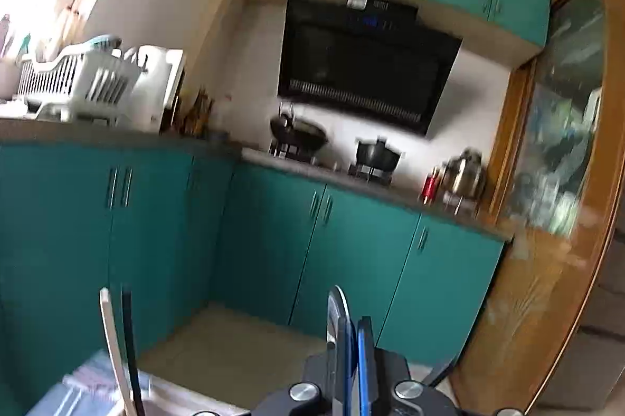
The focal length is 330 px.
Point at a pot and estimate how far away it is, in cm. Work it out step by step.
Location: (379, 156)
Opposite edges: (357, 147), (398, 159)
Apparent size = √((398 − 357)² + (159 − 147)²) = 43 px
True size ≈ 20.9 cm
Depth = focal length × true size ÷ apparent size = 330 × 20.9 ÷ 43 = 160.4 cm
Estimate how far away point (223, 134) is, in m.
1.46
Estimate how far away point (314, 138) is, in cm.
149.8
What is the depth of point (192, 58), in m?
1.31
